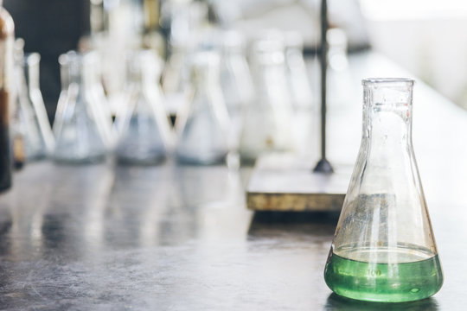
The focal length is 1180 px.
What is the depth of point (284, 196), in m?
1.088
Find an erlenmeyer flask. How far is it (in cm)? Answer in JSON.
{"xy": [385, 208], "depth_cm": 83.8}
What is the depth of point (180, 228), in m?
1.071
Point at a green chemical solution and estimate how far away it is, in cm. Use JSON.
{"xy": [383, 279], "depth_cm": 81.9}
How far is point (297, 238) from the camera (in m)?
1.022
